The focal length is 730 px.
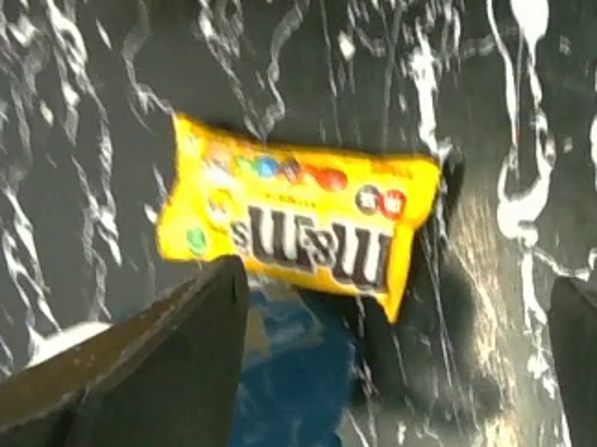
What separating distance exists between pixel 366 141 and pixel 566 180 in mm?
86

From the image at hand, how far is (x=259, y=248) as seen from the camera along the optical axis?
0.319m

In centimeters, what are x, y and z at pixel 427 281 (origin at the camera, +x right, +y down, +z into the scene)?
(5.3, 2.4, 29.5)

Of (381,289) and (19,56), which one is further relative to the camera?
(19,56)

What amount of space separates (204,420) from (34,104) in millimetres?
337

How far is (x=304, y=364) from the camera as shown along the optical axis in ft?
0.877

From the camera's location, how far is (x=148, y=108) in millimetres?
370

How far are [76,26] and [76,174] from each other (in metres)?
0.078

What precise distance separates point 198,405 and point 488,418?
7.82 inches

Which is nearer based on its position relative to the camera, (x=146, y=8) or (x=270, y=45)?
(x=270, y=45)

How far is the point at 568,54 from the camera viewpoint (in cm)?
25.3

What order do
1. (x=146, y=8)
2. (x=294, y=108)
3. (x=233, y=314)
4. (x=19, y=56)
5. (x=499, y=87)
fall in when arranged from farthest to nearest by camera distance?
(x=19, y=56), (x=146, y=8), (x=294, y=108), (x=499, y=87), (x=233, y=314)

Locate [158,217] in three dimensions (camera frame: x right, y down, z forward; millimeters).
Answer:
(-69, -4, 374)

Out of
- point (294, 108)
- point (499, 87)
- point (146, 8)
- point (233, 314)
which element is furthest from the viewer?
point (146, 8)

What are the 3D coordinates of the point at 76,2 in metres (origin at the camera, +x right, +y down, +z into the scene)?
(-0.115, -0.116, 0.391)

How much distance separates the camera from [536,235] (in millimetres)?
267

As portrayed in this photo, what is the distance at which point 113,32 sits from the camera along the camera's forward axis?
0.378 metres

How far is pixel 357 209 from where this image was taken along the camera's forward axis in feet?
0.944

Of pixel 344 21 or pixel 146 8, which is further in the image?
pixel 146 8

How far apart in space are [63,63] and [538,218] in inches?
10.52

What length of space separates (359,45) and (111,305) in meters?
0.196

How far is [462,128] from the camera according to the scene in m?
0.279

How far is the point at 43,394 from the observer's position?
8.4cm
